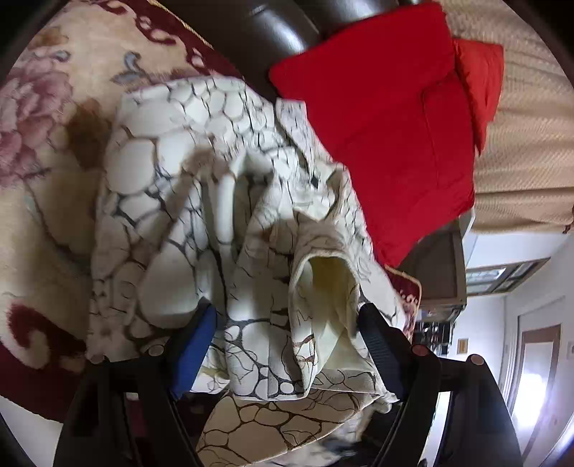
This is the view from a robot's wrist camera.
What depth does the camera see the red cushion at x=387, y=133 at? A rough figure will do. -> 425 mm
From the viewpoint of this shot, is the cream crackle-print garment at x=201, y=201 under 50 mm away? Answer yes or no. -> no
Tell me which of point x=324, y=141 and point x=233, y=351 is more distant from the lens. -> point x=324, y=141
Point x=336, y=114 or point x=437, y=119, which one's closer? -> point x=336, y=114
